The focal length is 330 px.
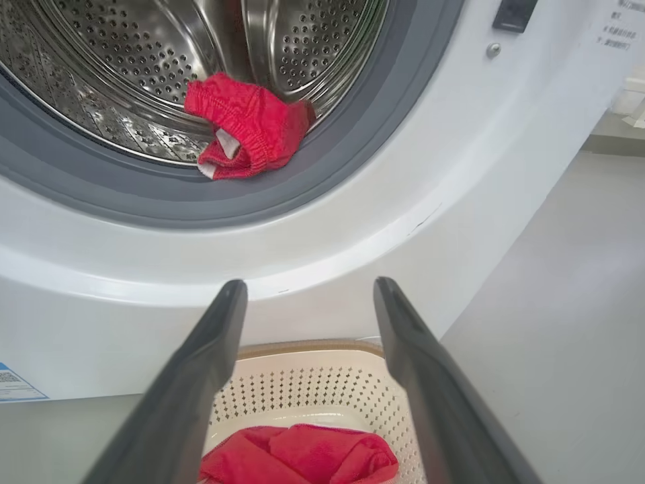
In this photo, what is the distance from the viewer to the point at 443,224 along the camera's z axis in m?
0.279

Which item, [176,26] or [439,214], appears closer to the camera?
[439,214]

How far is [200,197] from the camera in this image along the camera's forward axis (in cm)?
25.4

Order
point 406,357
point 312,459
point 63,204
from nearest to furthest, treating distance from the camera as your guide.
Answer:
point 406,357
point 63,204
point 312,459

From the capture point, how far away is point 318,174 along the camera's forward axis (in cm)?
24.1

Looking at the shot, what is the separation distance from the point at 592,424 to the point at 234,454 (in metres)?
0.511

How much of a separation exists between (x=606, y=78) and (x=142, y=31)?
503mm

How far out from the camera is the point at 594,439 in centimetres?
46.4

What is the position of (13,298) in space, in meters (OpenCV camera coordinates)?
(-0.255, 0.047, 0.252)

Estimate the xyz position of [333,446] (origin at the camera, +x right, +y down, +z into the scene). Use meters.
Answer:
(0.012, 0.223, 0.358)

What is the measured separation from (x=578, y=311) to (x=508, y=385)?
0.259 m

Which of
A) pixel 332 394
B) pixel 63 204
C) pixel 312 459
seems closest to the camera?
pixel 63 204

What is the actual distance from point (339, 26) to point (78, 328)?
1.600 ft

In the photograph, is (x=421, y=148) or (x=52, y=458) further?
(x=52, y=458)

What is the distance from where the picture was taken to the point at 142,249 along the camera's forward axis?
26.4cm

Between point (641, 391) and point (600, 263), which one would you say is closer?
point (641, 391)

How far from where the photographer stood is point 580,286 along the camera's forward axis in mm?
684

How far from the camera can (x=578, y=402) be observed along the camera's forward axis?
502mm

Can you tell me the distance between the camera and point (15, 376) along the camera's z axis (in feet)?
1.119

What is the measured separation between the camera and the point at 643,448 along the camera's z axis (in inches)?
18.22

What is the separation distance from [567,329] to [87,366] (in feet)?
2.464

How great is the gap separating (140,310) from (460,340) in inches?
19.21

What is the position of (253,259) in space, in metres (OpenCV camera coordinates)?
(-0.062, 0.016, 0.296)
